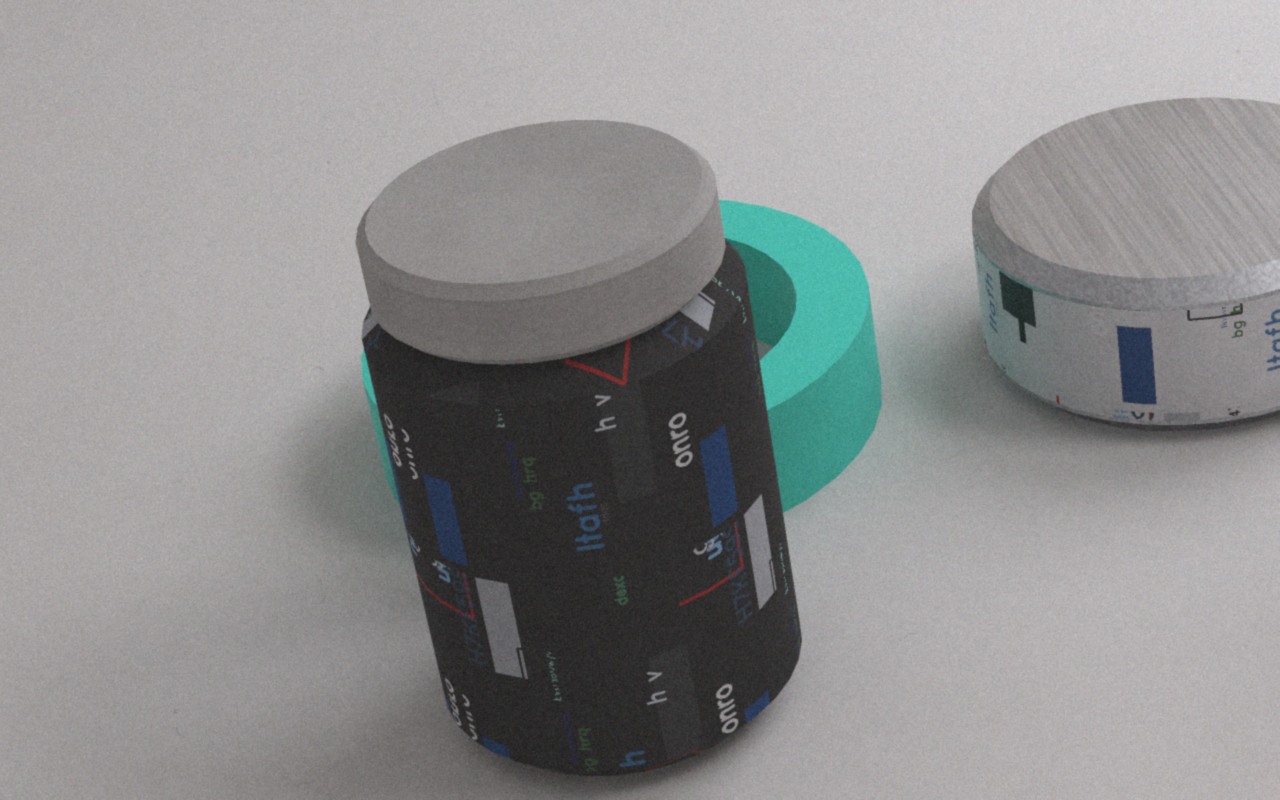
Question: I need the depth offset of point <307, 476> relative to the jar at <580, 444>, please. [cm] A rough figure will do.
Answer: 14cm

Question: Compute the depth of point <571, 430> in camera coordinates. [cm] A rough figure will do.
Answer: 48cm

Question: What's the distance between the jar at <580, 444> and point <950, 222> in cm? A rough figure will do.
Answer: 22cm

Question: Distance from point <1074, 296> to point <409, 84> in cm? A rough figure will do.
Answer: 26cm

Question: What's the depth of point <950, 222> in this frame in cm? A rough figure will do.
Answer: 68cm

Question: Taking depth into account, what's the distance between point <524, 462> and point <307, 476> in cm? A rough figure will do.
Answer: 15cm

